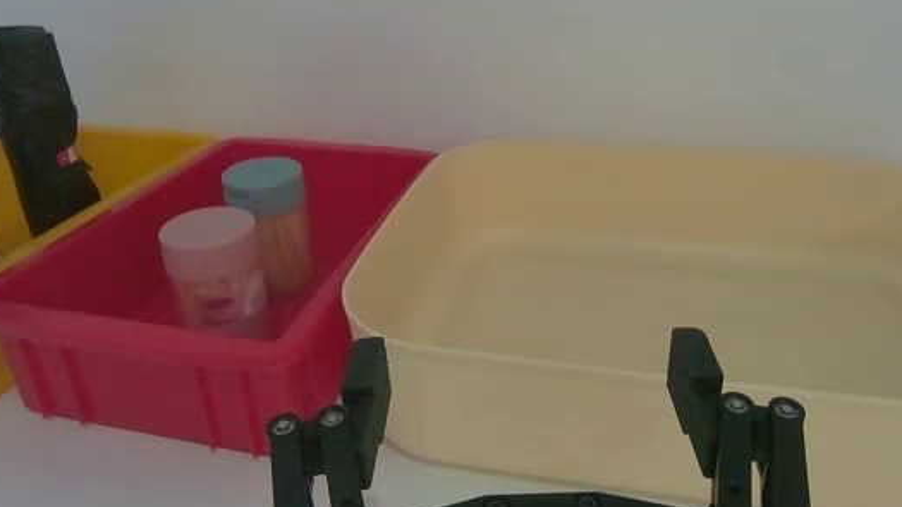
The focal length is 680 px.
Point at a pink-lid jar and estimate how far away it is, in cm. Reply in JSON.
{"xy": [208, 244], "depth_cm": 35.0}
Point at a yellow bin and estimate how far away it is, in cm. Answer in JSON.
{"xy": [127, 158], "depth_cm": 54.3}
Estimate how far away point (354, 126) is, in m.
0.572
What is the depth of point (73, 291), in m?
0.382
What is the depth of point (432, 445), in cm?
31.1
